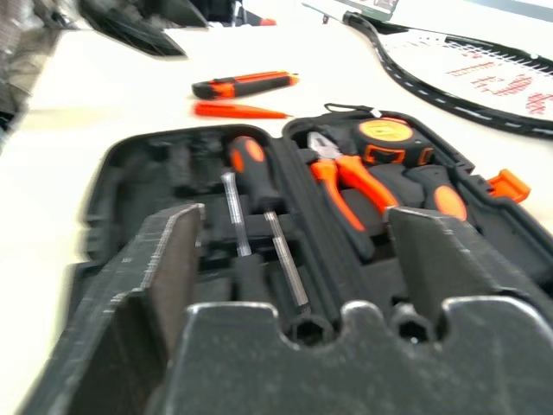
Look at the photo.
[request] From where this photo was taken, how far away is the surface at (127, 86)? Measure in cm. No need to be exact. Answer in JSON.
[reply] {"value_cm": 43}
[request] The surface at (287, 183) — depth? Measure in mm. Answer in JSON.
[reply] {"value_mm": 251}
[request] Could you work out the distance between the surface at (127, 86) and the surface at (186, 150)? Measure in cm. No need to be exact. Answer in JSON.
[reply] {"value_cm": 21}
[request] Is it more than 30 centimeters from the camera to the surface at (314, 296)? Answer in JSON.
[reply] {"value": false}
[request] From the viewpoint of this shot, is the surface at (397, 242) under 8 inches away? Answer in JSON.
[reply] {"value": true}
